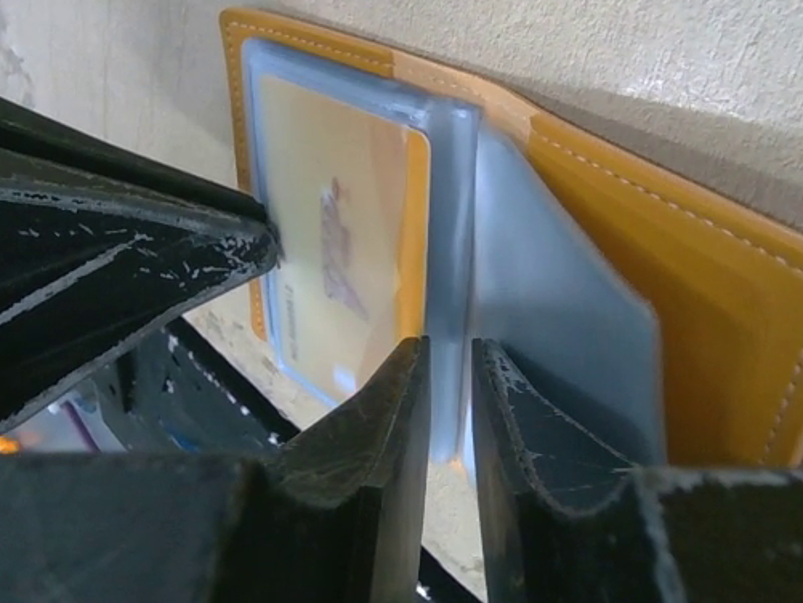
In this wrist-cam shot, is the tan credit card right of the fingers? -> no
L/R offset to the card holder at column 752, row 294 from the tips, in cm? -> right by 5 cm
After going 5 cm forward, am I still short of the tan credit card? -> no
